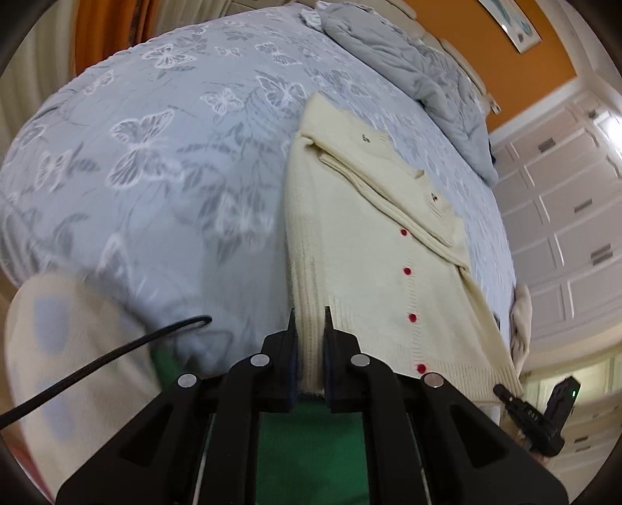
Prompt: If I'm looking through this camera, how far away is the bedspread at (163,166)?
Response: About 22.0 cm

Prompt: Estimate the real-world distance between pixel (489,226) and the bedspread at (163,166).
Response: About 112.2 cm

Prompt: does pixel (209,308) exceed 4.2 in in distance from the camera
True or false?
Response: True

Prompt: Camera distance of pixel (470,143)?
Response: About 104.8 cm

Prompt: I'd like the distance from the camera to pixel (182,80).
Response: About 26.5 cm

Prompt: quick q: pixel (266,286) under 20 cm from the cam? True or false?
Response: False

